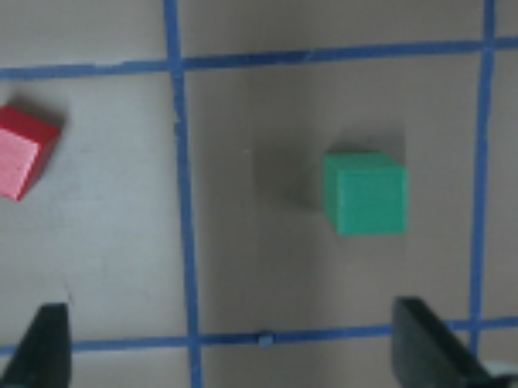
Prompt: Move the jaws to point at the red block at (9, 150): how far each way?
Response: left by 5.5 inches, then up by 0.5 inches

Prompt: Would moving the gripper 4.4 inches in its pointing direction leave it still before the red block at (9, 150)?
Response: yes

